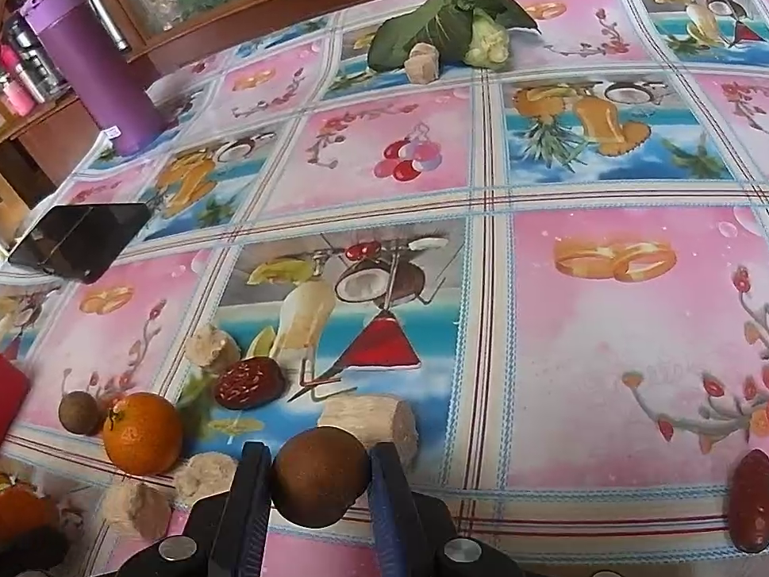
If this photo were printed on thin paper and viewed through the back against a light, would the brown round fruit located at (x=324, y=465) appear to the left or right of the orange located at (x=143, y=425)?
left
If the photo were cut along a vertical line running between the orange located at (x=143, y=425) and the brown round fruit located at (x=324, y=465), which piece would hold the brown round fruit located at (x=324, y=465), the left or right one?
right
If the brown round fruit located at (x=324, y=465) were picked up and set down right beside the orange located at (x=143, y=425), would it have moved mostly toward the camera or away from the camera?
away from the camera
